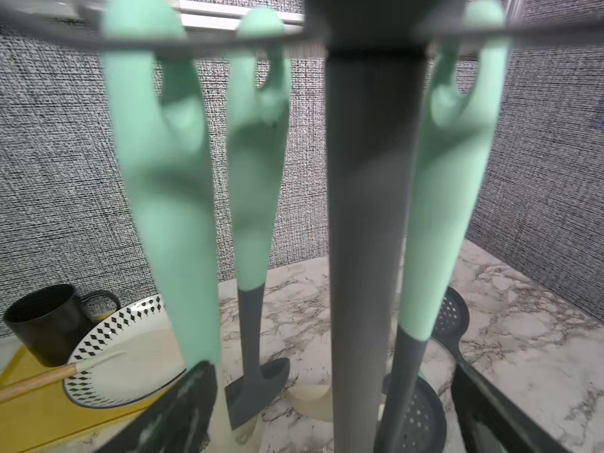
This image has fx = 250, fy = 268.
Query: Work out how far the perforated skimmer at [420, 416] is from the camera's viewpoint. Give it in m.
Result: 0.319 m.
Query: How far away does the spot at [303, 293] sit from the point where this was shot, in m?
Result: 0.549 m.
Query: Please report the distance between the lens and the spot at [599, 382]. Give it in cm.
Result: 35.2 cm.
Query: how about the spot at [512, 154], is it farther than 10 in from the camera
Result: Yes.
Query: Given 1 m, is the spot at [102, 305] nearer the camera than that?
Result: Yes.
